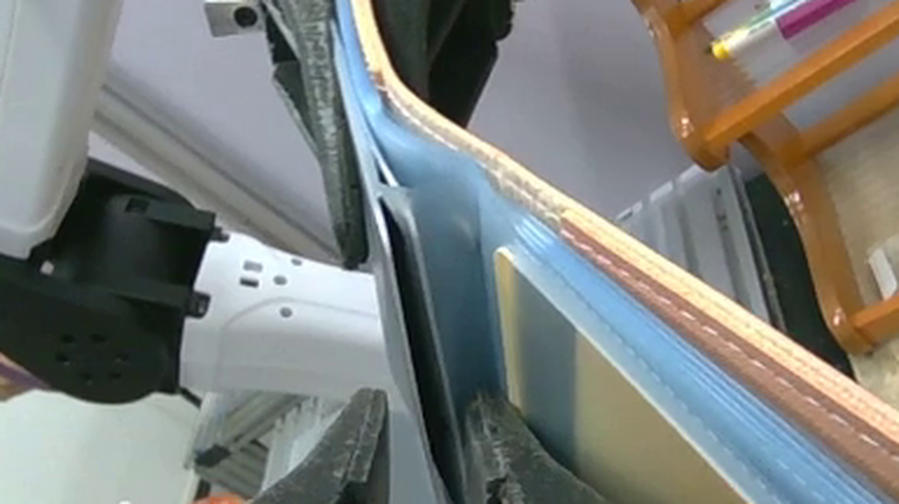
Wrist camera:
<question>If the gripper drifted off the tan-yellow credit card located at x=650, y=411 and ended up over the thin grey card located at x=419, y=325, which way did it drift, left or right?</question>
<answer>left</answer>
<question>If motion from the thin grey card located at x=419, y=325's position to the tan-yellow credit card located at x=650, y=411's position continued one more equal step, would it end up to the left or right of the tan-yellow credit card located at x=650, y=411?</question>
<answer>right</answer>
